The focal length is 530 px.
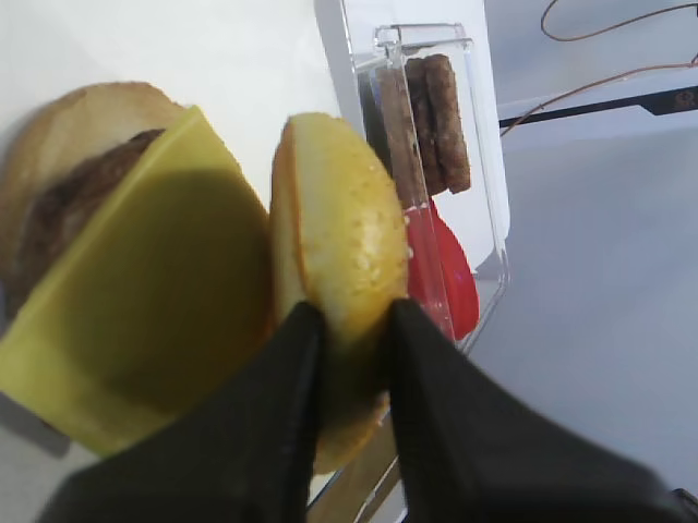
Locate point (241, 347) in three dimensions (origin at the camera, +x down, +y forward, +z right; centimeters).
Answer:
(3.4, 16.5, -3.4)

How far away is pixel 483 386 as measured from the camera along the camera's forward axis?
0.081m

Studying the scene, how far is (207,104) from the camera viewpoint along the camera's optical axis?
209 mm

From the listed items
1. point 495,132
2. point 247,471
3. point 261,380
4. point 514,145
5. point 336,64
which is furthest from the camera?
point 514,145

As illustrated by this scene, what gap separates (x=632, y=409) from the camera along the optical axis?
1.772 meters

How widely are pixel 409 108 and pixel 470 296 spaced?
4.36 inches

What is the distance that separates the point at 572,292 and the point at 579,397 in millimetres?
410

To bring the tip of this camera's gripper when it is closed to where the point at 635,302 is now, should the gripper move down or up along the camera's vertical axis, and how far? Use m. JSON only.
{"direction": "down", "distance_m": 0.170}

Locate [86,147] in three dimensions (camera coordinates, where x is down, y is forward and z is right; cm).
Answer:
(-2.4, 14.8, -7.2)

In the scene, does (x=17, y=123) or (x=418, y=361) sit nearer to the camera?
(x=418, y=361)

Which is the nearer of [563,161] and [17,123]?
[17,123]

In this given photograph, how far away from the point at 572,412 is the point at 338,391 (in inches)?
79.79

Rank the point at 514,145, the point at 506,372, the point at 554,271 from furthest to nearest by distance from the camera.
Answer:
the point at 506,372 > the point at 554,271 > the point at 514,145

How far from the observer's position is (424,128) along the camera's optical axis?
313mm

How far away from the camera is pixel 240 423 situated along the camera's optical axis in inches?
2.74

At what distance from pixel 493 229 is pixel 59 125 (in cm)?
33.7

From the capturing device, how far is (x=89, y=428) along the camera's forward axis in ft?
0.410

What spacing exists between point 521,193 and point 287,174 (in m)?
1.635

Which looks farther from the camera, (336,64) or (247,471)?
(336,64)

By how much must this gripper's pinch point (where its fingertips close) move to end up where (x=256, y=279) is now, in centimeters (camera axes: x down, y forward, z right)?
(-1.4, 5.0, -3.1)

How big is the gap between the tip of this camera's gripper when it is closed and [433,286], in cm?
19.1

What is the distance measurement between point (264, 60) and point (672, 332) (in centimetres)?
173.4

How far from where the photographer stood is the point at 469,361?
9.0cm

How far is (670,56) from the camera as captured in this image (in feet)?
3.602

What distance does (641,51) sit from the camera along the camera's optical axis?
1122 millimetres

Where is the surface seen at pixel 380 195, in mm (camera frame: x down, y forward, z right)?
(-9, 114, 6)

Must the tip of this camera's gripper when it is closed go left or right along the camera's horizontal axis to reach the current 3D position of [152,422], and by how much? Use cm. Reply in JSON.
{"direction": "left", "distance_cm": 5.2}
